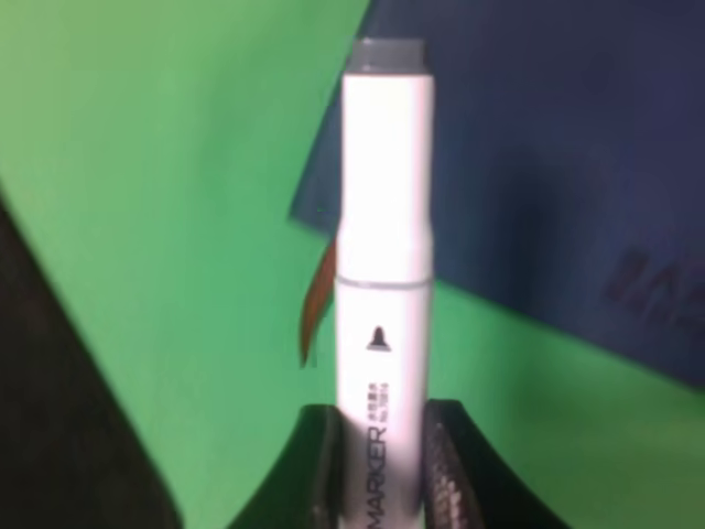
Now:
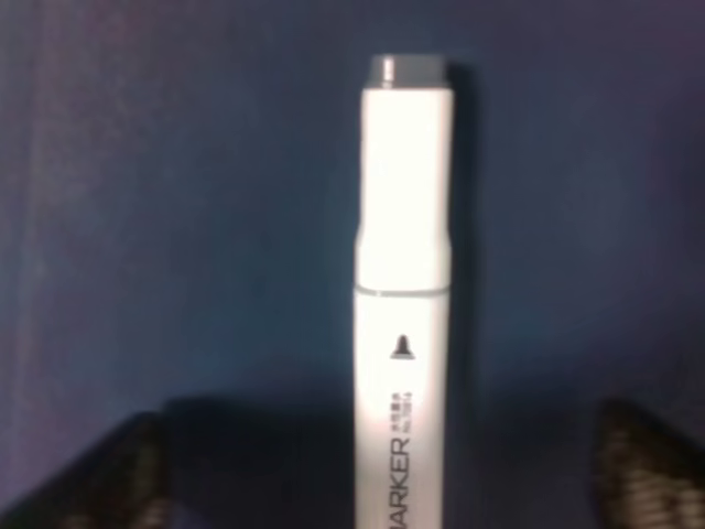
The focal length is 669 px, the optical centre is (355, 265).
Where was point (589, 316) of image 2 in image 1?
out of view
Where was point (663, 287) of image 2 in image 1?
out of view
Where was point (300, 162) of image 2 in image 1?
out of view
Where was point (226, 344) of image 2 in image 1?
out of view
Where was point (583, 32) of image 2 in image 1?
out of view
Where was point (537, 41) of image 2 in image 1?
out of view
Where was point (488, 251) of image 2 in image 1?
out of view
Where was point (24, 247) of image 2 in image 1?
out of view
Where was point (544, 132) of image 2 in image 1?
out of view
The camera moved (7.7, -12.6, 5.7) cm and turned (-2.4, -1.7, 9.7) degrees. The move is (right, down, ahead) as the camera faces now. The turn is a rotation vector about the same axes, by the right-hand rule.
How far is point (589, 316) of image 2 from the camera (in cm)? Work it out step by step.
In image 1: out of view, so can't triangulate
Estimated depth ≈ 13.5 cm
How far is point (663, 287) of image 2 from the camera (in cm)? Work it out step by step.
In image 1: out of view, so can't triangulate
Estimated depth ≈ 13.4 cm
